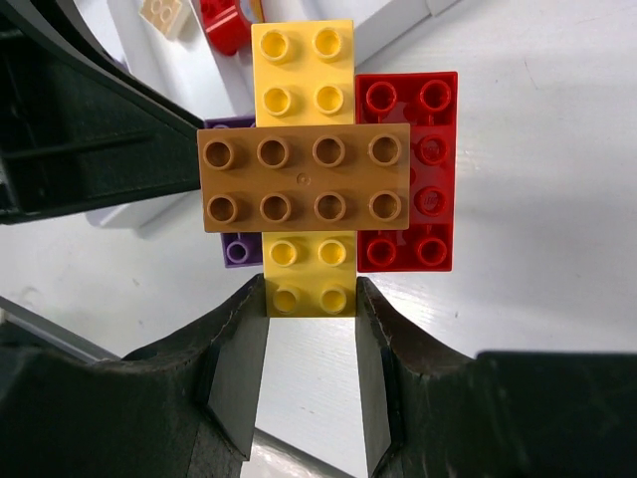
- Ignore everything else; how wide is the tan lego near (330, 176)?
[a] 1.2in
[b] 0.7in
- a
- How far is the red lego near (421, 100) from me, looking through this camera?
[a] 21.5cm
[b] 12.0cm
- b
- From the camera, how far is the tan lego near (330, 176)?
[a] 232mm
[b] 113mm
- b
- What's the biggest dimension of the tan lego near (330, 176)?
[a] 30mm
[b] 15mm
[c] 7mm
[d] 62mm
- d
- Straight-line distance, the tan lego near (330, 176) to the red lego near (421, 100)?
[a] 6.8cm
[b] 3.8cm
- b
